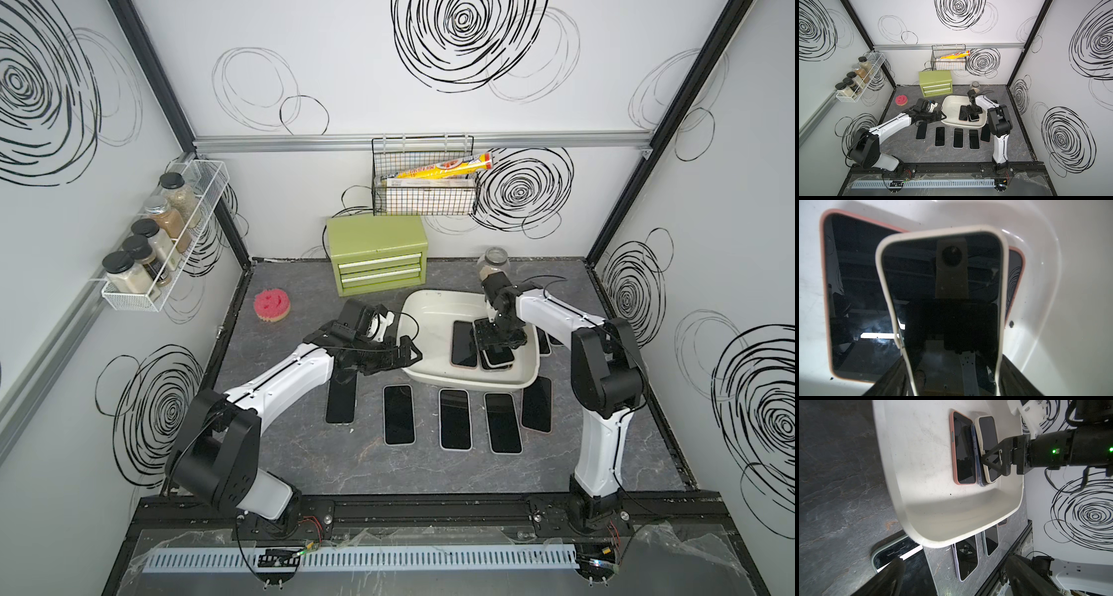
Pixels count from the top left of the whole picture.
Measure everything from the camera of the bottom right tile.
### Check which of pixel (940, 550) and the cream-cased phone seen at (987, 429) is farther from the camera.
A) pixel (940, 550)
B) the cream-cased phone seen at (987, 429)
B

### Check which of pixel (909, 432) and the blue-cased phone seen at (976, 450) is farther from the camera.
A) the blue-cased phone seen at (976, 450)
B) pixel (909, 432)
A

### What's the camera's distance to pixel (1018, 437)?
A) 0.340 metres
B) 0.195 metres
B

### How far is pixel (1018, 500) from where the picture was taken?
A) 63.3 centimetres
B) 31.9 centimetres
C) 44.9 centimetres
B

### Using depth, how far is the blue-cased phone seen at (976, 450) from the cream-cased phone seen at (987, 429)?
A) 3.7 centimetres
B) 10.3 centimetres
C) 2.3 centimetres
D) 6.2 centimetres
D

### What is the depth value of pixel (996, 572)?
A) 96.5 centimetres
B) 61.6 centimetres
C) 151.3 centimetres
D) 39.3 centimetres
D

